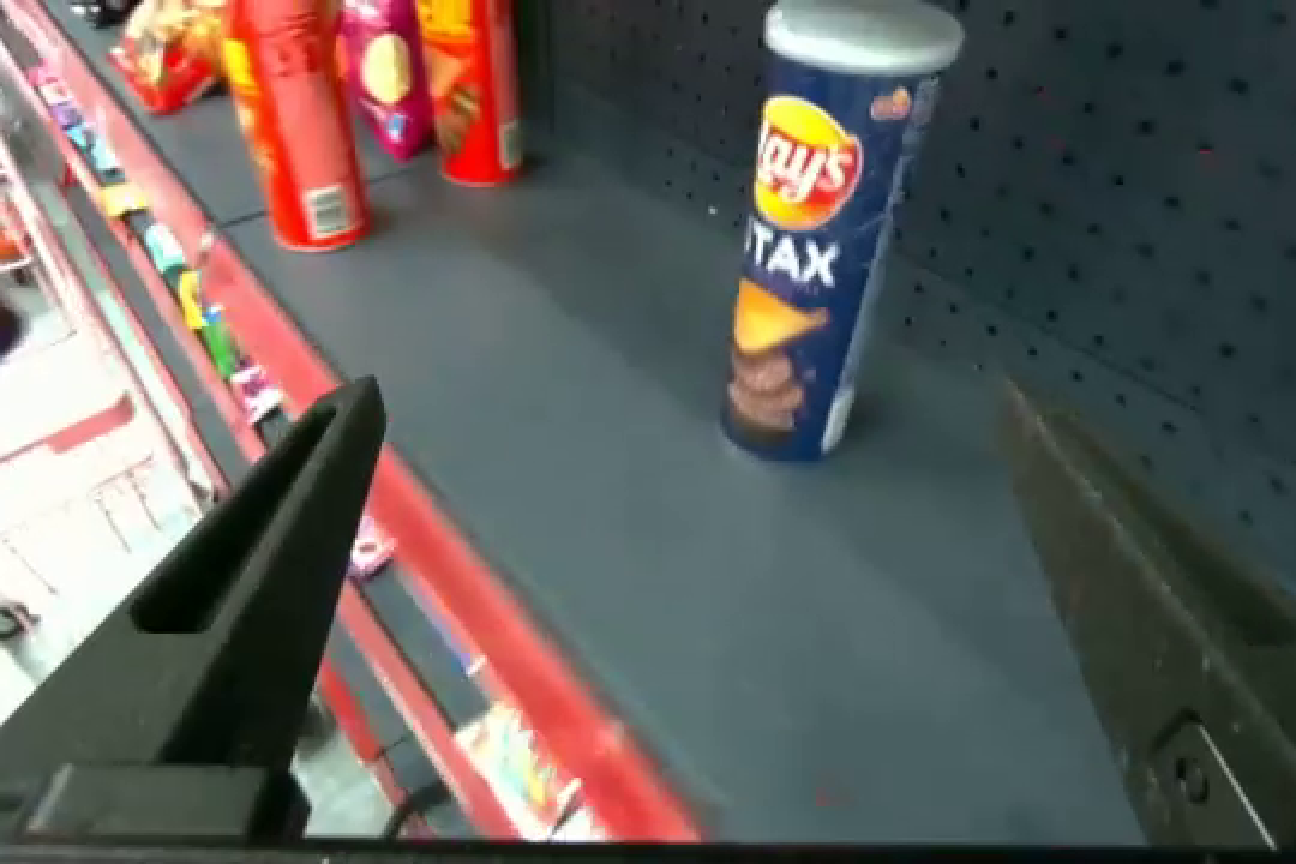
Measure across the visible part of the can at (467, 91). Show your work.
Real size: about 6.0 cm
Endpoints: (434, 94), (517, 88)
Size in pixels = sqrt((517 - 434)^2 + (94 - 88)^2) = 83 px
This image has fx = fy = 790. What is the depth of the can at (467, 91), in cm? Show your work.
Distance = focal length * real size / size in pixels = 790 * 6.0 / 83 = 57.1 cm
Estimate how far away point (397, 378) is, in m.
0.444
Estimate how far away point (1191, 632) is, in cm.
7.8
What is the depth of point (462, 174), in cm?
60.4
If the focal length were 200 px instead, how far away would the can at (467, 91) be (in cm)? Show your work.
Distance = focal length * real size / size in pixels = 200 * 6.0 / 83 = 14.5 cm
